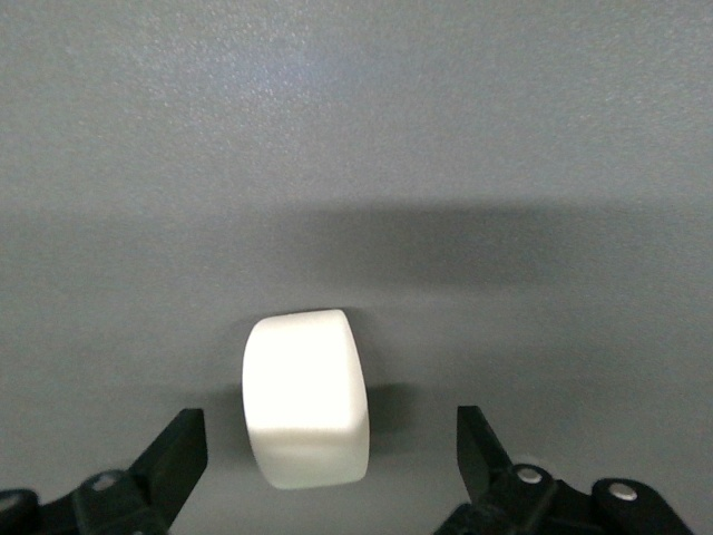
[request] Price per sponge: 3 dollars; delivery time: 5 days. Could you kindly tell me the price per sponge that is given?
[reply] The price per sponge is 3 dollars.
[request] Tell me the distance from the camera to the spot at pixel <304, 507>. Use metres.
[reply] 0.182
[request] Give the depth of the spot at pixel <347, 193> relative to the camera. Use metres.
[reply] 0.148
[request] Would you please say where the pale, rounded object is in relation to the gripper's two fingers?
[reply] It is on the surface, between the two fingers of the gripper.
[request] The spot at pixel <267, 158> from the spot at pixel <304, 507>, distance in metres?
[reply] 0.143
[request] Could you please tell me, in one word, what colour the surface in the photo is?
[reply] Grey
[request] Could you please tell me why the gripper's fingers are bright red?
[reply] The gripper's fingers are actually black, not bright red.
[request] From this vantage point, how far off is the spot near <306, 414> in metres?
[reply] 0.134
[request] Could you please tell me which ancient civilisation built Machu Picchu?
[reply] The Inca
